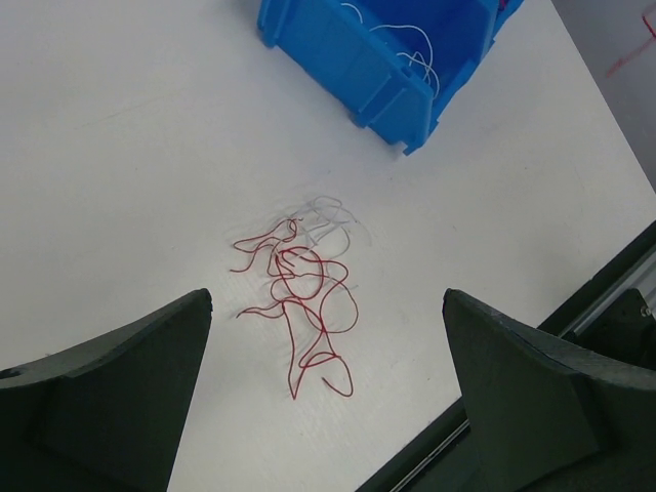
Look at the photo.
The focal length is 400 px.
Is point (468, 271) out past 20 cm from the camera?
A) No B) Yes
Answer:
B
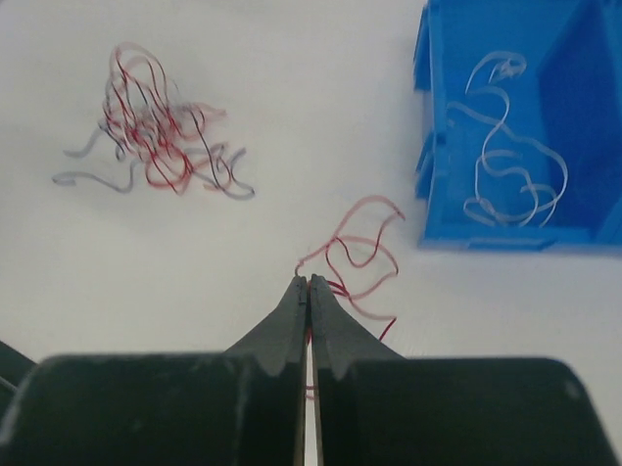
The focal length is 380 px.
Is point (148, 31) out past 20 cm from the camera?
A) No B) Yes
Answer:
B
